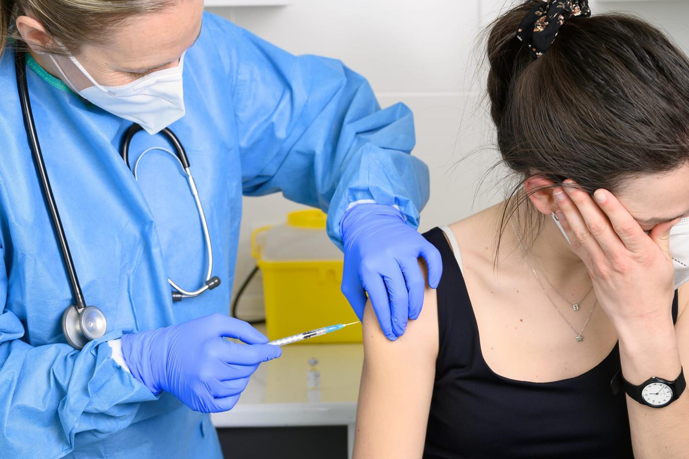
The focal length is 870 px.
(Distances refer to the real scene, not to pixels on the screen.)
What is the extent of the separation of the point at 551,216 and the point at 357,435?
380 millimetres

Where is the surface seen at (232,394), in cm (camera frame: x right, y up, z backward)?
(-14, -20, -104)

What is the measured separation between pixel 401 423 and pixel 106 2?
0.63 m

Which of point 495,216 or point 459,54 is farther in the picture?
point 459,54

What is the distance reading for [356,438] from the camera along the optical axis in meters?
1.16

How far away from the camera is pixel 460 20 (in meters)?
2.01

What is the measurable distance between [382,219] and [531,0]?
35 cm

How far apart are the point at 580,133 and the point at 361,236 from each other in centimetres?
30

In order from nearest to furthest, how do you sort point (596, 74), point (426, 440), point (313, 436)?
point (596, 74), point (426, 440), point (313, 436)

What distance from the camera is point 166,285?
111 cm

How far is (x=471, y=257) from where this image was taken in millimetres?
1222

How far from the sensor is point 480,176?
2035mm

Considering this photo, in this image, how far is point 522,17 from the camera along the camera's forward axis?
3.80ft

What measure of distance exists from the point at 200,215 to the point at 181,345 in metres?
0.21

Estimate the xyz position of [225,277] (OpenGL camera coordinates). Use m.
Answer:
(-0.17, -0.07, -1.26)

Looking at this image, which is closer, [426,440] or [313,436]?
[426,440]

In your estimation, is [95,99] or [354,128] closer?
[95,99]

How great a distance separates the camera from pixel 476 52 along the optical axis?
77.2 inches

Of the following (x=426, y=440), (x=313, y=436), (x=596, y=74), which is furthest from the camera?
(x=313, y=436)

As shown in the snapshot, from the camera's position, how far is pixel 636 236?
40.3 inches

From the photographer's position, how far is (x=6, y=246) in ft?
3.46

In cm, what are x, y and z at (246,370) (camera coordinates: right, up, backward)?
(-12, -17, -106)

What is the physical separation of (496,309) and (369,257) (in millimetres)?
223
